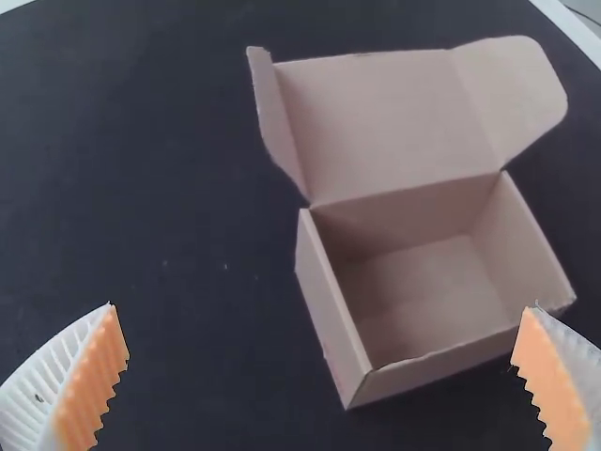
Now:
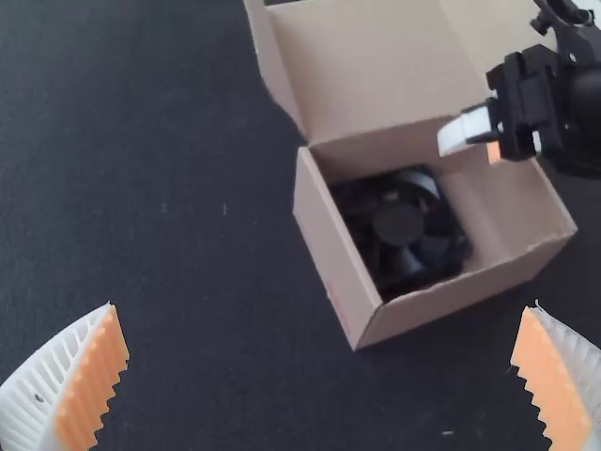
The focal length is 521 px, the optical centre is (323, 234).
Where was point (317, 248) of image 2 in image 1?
[315, 310]
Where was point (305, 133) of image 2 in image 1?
[307, 195]
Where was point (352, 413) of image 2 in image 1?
out of view
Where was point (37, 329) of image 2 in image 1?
hidden
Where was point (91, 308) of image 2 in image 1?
hidden
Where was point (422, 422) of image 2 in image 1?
out of view
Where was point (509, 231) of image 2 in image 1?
[510, 297]
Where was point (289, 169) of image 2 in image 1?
[292, 227]
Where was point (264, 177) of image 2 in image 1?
[267, 233]
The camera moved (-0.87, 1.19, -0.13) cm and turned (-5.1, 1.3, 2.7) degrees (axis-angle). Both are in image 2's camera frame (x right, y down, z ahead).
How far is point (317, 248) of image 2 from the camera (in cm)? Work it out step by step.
Match in image 1: (315, 310)
Lens distortion: small
Without the rotation = (315, 310) rotated by (5.1, -1.3, -2.7) degrees = (306, 264)
Parallax in y = 264 - 248 = 16 px
Pixels from centre = 264 - 234 = 30 px
Depth = (focal length · move down - pixels from centre · move ahead) / parallax = (521 · 1.19 - 30 · (-0.13)) / 16 = (619.99 - (-3.9)) / 16 = 623.89 / 16 = 39.0 cm
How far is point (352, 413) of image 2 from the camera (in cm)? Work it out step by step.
Match in image 1: out of view, so can't triangulate
Depth ≈ 35.4 cm
